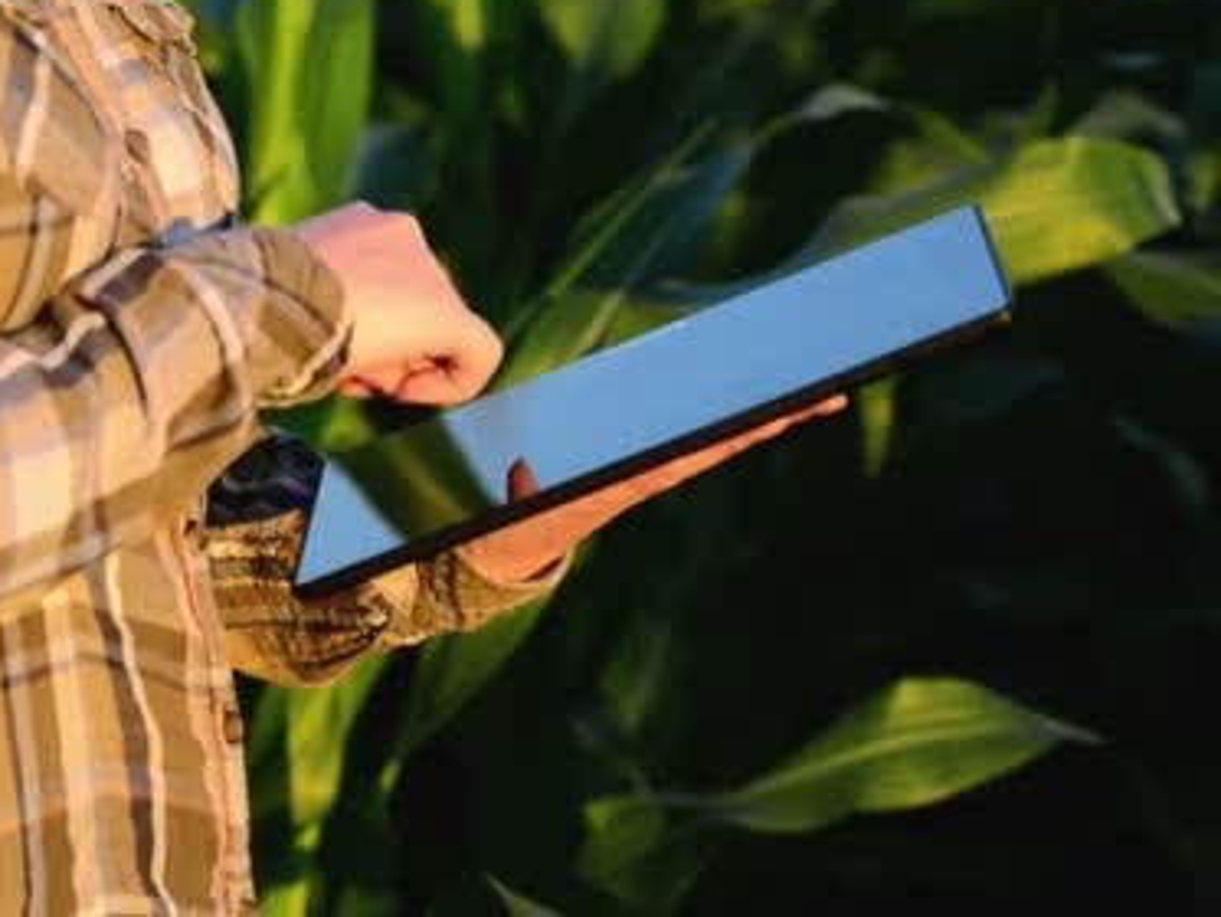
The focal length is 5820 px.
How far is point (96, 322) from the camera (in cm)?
172.8
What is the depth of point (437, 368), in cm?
183.8
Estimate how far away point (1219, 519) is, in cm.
307.3
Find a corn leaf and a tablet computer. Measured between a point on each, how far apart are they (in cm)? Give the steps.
Corn leaf: pixel (895, 758), depth: about 261.4 cm
Tablet computer: pixel (656, 397), depth: about 175.9 cm
Gap in the image plane: about 23.9 cm
Depth gap = 261.4 - 175.9 = 85.5 cm
Straight-line distance = sqrt(gap in the image plane^2 + depth gap^2) = sqrt(23.9^2 + 85.5^2) = 88.8 cm
